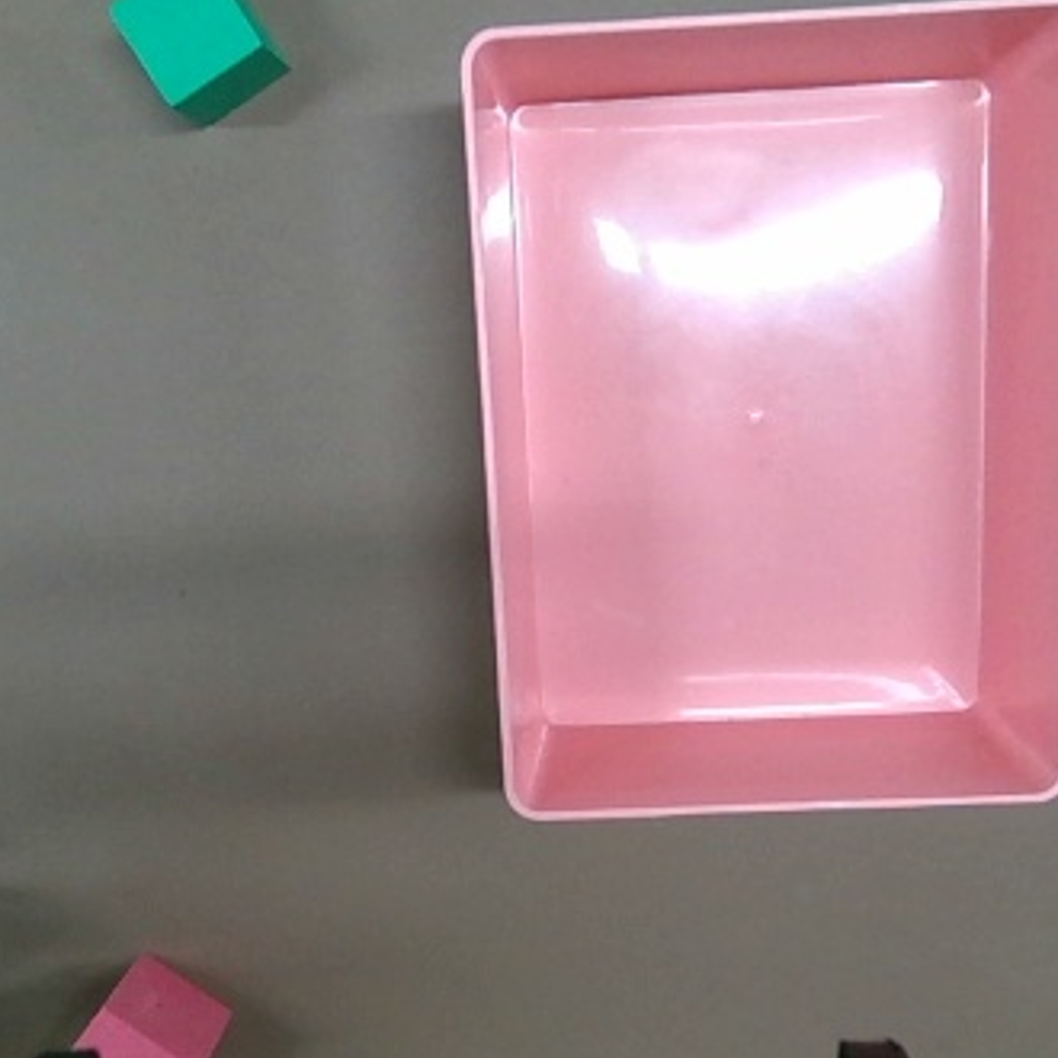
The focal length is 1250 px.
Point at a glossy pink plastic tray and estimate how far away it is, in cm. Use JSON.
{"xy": [780, 245], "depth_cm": 57.6}
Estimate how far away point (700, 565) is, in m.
0.61
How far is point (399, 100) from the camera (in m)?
0.57
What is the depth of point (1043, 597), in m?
0.54
